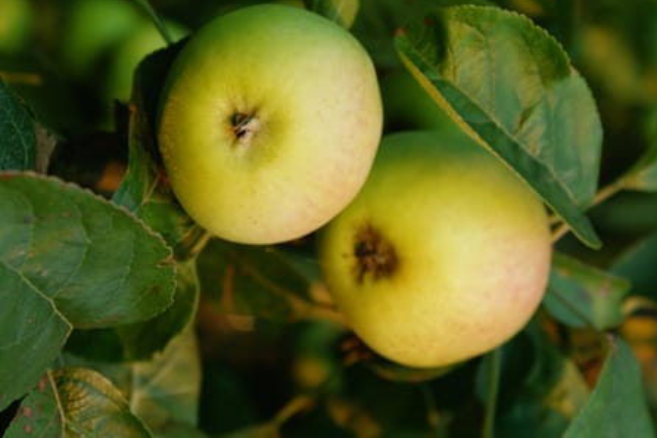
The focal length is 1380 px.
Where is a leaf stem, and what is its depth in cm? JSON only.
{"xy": [595, 202], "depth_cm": 43.0}
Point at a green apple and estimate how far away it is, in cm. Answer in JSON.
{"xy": [270, 123], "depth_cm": 34.7}
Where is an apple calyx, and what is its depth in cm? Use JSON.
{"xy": [373, 255], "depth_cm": 38.4}
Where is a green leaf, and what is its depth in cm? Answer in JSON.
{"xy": [513, 101], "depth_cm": 37.9}
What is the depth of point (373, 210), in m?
0.386
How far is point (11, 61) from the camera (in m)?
0.461
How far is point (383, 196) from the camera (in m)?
0.385
